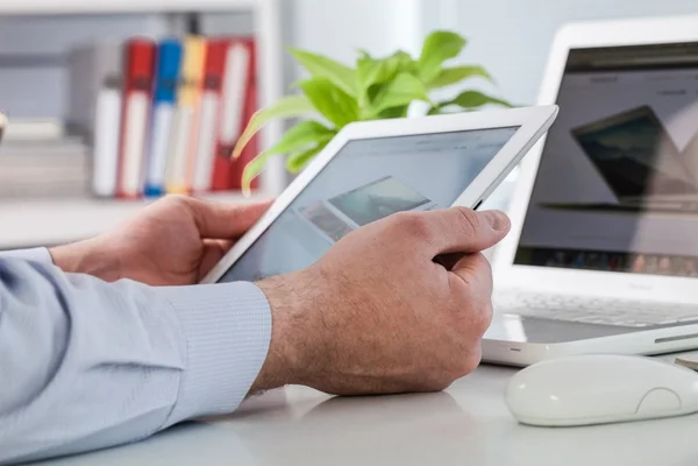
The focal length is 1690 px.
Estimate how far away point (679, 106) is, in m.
1.54
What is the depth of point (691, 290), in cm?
148.2
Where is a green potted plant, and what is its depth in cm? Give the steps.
Position in the image: (361, 97)
Edge pixels: (233, 150), (479, 66)
Size in the image = sqrt((479 - 233)^2 + (150 - 66)^2) = 260 px
Actual size ≈ 26.7 cm
Depth = focal length * actual size / size in the image = 1690 * 26.7 / 260 = 173.6 cm
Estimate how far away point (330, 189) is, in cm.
142.3
